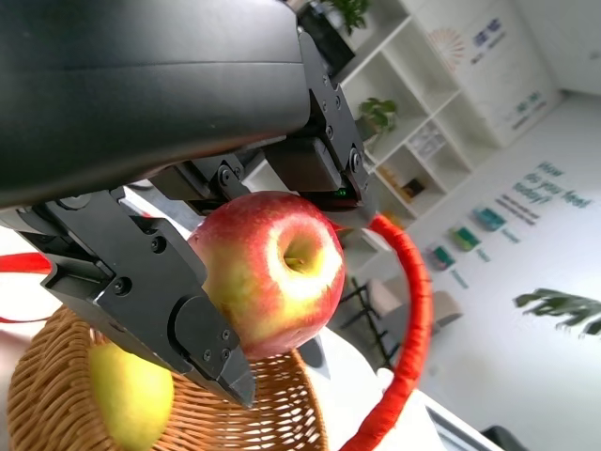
<question>Give me the depth of the spot at pixel 422,241.</question>
<answer>The camera is separated from the spot at pixel 422,241 by 12.2 ft.</answer>
<question>Estimate depth: the apple near 272,272.</question>
<answer>The z-distance from the camera to the apple near 272,272 is 0.4 ft.</answer>
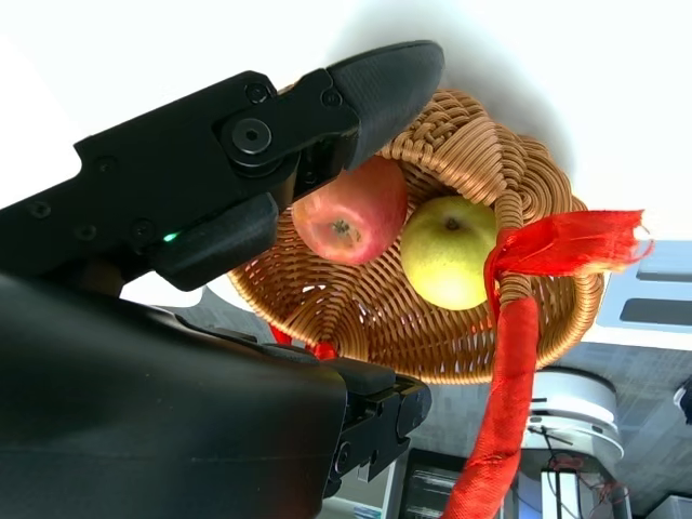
<question>Give me the depth of the spot at pixel 105,38.</question>
<answer>The camera is separated from the spot at pixel 105,38 by 0.8 ft.</answer>
<question>Estimate depth: the red apple near 351,211.</question>
<answer>The z-distance from the camera to the red apple near 351,211 is 0.7 ft.</answer>
